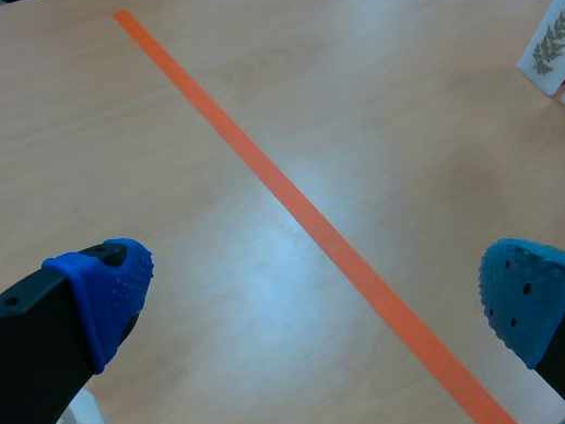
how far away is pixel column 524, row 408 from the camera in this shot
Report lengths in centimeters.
That's 24.5 centimeters.
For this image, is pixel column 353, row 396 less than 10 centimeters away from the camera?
nope
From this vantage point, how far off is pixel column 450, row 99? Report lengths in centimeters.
The depth is 41.5 centimeters.
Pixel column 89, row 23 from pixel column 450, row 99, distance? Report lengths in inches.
roughly 15.9 inches
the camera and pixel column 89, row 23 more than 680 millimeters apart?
nope
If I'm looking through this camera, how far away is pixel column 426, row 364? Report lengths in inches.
Pixel column 426, row 364 sits about 10.3 inches away.
